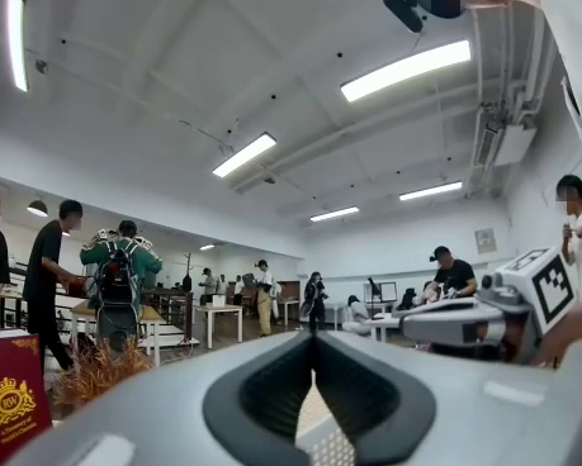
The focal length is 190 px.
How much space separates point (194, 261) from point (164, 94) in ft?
15.476

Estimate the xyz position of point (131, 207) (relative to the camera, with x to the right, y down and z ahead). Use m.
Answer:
(-2.588, -0.423, 2.631)

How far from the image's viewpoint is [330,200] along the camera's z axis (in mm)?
4636

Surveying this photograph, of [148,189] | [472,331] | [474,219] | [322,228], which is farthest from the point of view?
[322,228]

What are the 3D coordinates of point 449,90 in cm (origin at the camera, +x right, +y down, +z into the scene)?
(201.9, -189.3, 166.6)

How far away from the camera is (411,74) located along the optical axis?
3.768ft

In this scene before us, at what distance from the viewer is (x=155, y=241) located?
5.555m

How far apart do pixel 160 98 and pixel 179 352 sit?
12.530 ft

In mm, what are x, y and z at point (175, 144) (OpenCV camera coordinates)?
(-2116, -1597, 3070)

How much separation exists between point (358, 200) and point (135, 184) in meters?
4.487

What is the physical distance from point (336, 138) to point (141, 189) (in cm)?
332.3

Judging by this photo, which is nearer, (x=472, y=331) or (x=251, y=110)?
(x=472, y=331)

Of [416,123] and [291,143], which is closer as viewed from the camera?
[416,123]

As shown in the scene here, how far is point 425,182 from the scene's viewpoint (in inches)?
137.66

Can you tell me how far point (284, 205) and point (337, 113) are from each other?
9.448ft

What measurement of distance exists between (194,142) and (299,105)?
1938 millimetres

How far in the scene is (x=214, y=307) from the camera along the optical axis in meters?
3.343

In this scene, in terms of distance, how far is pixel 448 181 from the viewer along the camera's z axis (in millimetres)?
3181

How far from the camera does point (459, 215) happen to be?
3456 millimetres

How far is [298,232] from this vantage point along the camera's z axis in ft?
18.427

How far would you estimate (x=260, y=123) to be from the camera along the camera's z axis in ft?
8.938

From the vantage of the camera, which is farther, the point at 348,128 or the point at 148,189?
the point at 148,189

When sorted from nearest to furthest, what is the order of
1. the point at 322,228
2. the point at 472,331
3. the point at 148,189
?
the point at 472,331 → the point at 148,189 → the point at 322,228
